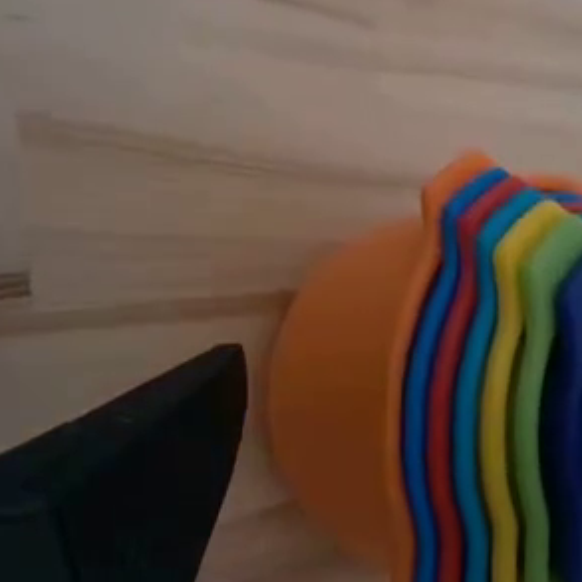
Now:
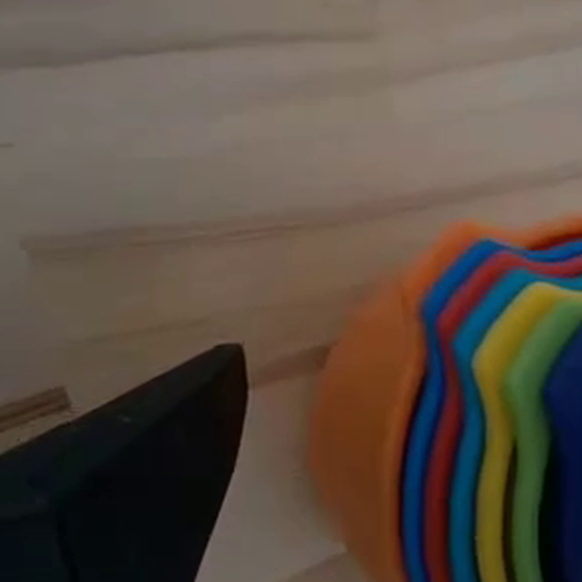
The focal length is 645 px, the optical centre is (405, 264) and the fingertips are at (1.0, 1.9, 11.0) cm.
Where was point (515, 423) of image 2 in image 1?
[528, 309]
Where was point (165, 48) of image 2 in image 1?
out of view
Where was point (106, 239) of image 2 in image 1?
[102, 136]
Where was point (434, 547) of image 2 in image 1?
[436, 434]
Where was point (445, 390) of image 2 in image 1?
[460, 281]
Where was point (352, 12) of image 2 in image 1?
out of view
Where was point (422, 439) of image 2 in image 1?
[431, 331]
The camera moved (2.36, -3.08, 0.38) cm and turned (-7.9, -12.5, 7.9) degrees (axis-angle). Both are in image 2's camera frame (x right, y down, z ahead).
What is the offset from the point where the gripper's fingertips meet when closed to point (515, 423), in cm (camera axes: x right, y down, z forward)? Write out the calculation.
In image 1: (528, 309)
Lens distortion: small
Corrected for the turn = (528, 309) rotated by (7.9, 12.5, -7.9) degrees = (682, 191)
Disparity in y = 191 - 423 = -232 px
Pixels from centre = 191 - 264 = -73 px
Depth = (focal length · move down - pixels from centre · move ahead) / disparity = (645 · (-3.08) - (-73) · 0.38) / (-232) = (-1986.6 - (-27.74)) / (-232) = -1958.86 / (-232) = 8.4 cm
Right of the camera = (x - centre x) · depth / focal length = (515 - 405) · 8.4 / 645 = 1.4 cm
Down from the camera = (y - centre y) · depth / focal length = (423 - 264) · 8.4 / 645 = 2.1 cm
Offset = (right, down, depth) - fingertips = (1.4, 2.1, 8.4) - (1.0, 1.9, 11.0) = (0.4, 0.2, -2.6) cm
Between the fingers? yes
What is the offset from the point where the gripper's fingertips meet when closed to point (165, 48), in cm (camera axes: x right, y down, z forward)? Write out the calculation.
In image 1: out of view, so can't triangulate
Estimated depth ≈ 13.1 cm
Right of the camera = (x - centre x) · depth / focal length = (165 - 405) · 13.1 / 645 = -4.9 cm
Down from the camera = (y - centre y) · depth / focal length = (48 - 264) · 13.1 / 645 = -4.4 cm
Offset = (right, down, depth) - fingertips = (-4.9, -4.4, 13.1) - (1.0, 1.9, 11.0) = (-5.9, -6.3, 2.1) cm
Between the fingers? no
